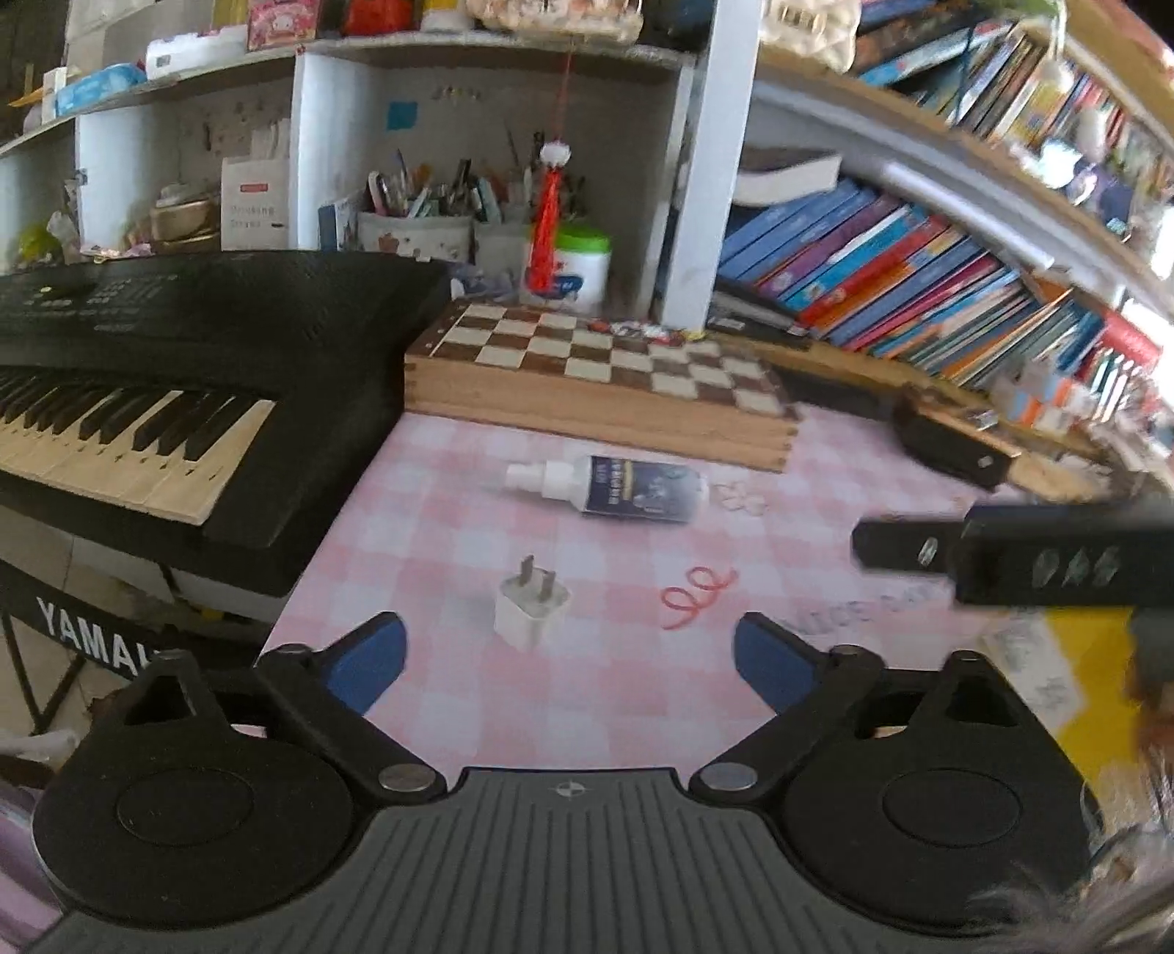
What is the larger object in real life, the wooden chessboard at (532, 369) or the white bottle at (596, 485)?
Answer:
wooden chessboard
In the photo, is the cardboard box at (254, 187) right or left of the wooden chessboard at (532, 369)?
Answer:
left
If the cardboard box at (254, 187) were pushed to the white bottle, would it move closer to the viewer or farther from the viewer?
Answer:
closer
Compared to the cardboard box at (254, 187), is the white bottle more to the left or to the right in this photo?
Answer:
right
